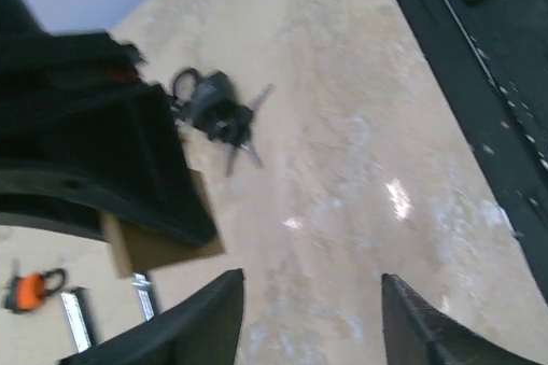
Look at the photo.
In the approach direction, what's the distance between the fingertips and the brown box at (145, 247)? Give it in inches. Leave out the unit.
1.4
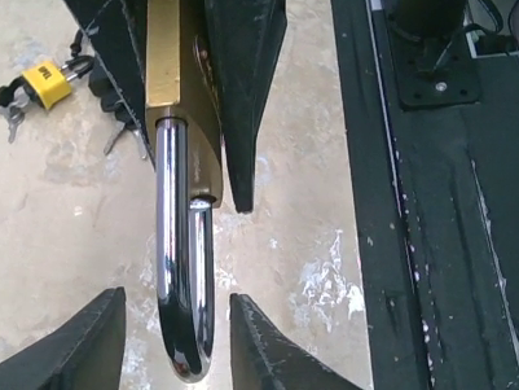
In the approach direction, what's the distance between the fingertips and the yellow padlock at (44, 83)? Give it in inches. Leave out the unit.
14.6
